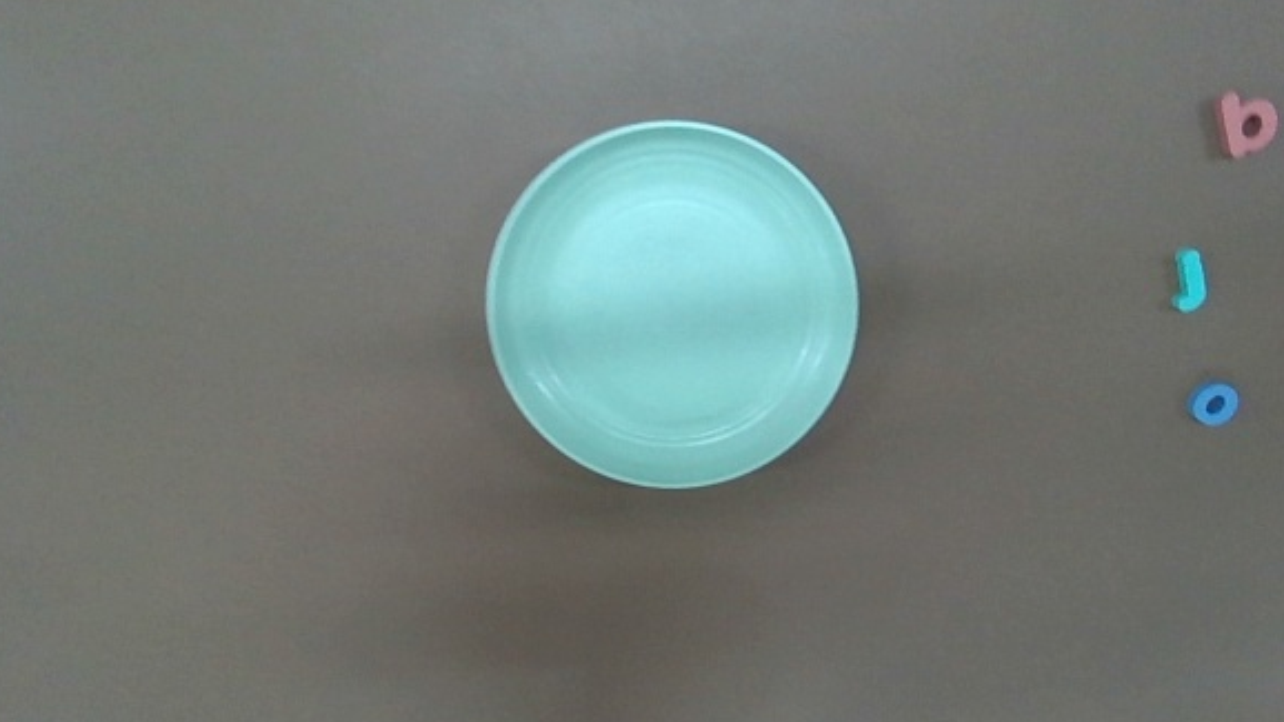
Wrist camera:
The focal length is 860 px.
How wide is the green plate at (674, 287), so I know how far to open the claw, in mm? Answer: 197 millimetres
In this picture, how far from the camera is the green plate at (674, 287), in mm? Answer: 475 millimetres
